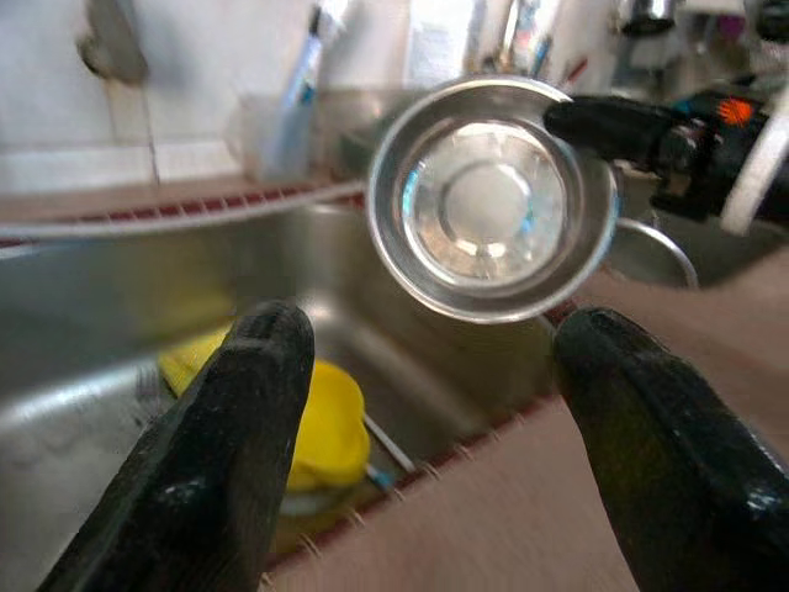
* **the steel bowl at column 533, row 215 width, estimated:** 5.2 inches
